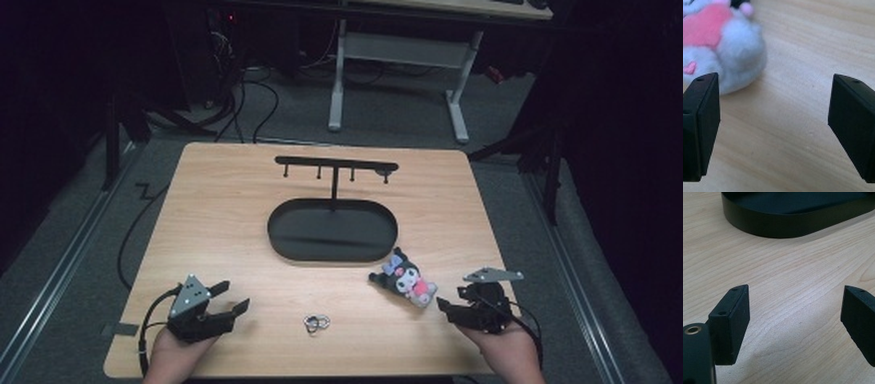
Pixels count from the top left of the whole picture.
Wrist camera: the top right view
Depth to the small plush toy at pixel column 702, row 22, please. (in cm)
11.6 cm
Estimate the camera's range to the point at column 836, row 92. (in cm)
10.1 cm
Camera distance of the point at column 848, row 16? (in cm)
18.3 cm
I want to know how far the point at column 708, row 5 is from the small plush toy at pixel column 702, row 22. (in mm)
14 mm
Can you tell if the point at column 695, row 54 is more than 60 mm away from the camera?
yes
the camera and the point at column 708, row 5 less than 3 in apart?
no
